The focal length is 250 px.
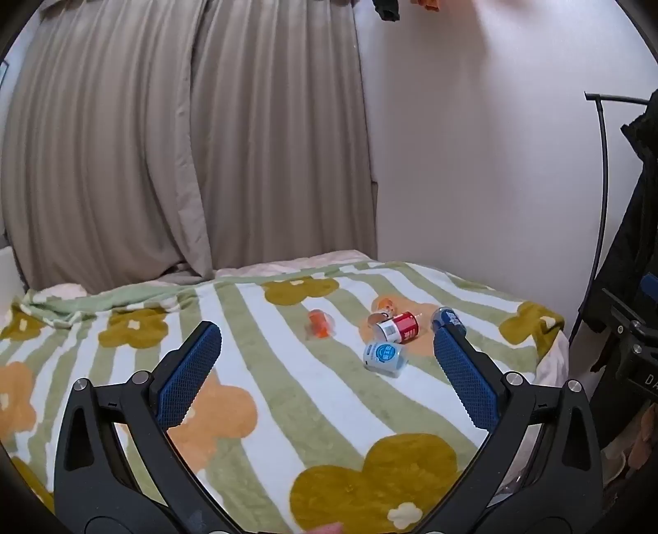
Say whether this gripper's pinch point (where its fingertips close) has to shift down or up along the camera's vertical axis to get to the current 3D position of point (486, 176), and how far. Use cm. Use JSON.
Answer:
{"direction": "up", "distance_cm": 31.7}

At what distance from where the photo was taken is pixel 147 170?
82.2 centimetres

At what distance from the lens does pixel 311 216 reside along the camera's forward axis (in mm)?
1277

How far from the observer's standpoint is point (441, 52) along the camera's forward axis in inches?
30.06

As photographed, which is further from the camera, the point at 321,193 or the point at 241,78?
the point at 321,193

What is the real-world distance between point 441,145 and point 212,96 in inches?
40.73

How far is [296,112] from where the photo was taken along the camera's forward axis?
3.692 ft

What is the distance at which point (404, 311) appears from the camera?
0.643m

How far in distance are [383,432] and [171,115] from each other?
1.175m

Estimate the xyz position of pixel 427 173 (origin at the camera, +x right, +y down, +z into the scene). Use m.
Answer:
(0.433, -0.346, 1.017)

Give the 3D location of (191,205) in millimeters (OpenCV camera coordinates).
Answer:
(-497, -172, 819)

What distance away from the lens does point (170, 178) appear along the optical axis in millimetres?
798

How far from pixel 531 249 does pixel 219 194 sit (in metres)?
1.264

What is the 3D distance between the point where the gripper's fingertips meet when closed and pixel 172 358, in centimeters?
8.0

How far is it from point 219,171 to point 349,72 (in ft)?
3.044

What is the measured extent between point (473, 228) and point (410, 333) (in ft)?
1.922

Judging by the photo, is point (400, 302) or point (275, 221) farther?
point (275, 221)

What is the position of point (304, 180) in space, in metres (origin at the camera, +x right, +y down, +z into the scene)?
(-0.122, -0.356, 1.220)

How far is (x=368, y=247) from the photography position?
141.3 cm

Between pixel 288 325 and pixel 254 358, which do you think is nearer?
pixel 254 358

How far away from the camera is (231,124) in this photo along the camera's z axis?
98.6 centimetres

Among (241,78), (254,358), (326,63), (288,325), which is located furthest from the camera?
(326,63)

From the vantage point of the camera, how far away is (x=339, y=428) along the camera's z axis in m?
0.310

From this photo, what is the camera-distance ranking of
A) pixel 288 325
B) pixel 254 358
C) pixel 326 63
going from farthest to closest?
pixel 326 63, pixel 288 325, pixel 254 358

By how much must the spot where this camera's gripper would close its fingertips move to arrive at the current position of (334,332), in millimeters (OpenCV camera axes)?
(15, 157, 462)

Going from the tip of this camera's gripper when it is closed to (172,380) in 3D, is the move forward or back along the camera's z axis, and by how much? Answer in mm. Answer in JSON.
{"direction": "back", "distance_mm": 65}

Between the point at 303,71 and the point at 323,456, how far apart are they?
1468mm
